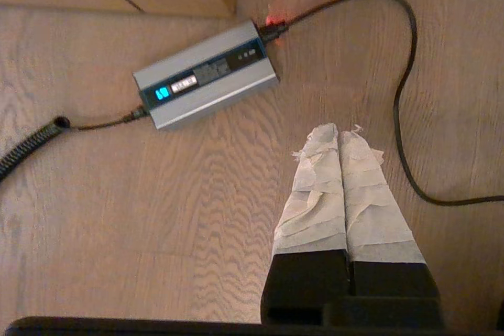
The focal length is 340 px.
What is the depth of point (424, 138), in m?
0.578
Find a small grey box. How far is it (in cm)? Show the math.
Location: (219, 74)
Opposite edges: (144, 104), (265, 50)
Apparent size = √((265 - 144)² + (104 - 50)²) = 133 px
True size ≈ 20.9 cm
Distance from the camera = focal length × true size / apparent size = 340 × 20.9 / 133 = 53.4 cm
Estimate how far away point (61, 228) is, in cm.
60.2
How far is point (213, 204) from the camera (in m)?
0.589
